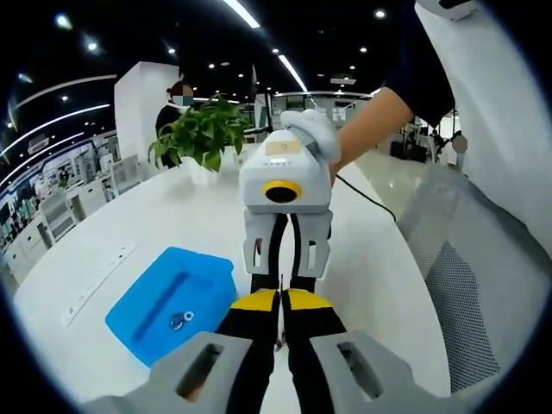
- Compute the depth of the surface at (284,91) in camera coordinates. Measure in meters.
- It's roughly 4.918 m from the lens.
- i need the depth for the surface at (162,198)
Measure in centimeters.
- The camera is 58.8 cm from the surface at (162,198).
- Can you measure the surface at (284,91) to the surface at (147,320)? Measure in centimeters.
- That's roughly 609.6 cm.
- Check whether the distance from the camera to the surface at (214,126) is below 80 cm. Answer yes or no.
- Yes
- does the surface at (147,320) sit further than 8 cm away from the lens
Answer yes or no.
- Yes
